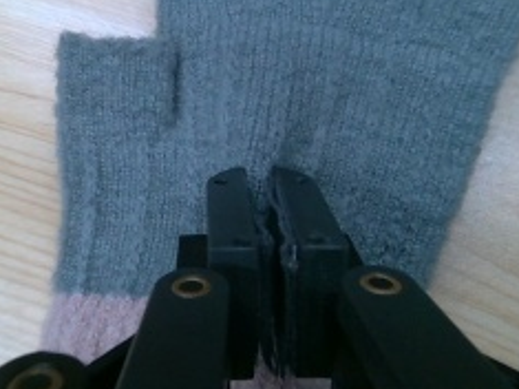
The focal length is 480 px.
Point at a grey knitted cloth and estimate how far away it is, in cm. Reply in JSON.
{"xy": [321, 67], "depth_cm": 11.8}
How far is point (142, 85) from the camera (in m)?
0.12
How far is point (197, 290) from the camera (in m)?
0.07
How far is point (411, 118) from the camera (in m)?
0.11
